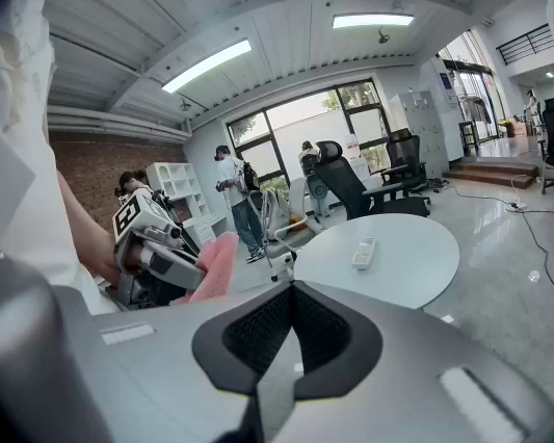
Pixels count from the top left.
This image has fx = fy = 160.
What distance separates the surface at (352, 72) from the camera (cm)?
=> 207.6 cm.
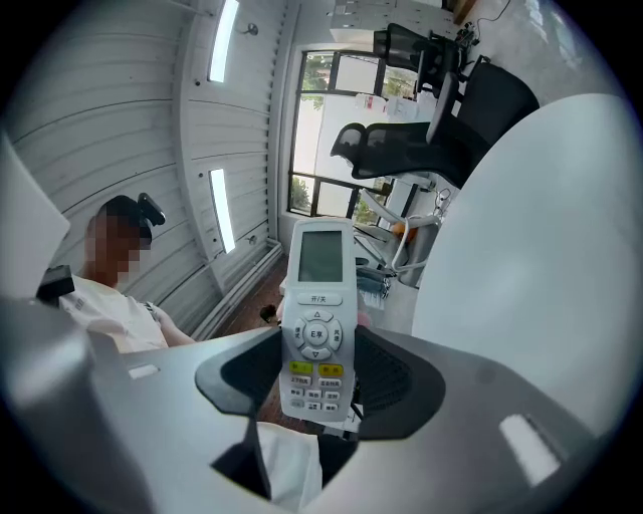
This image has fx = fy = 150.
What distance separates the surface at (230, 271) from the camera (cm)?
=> 267.8 cm.
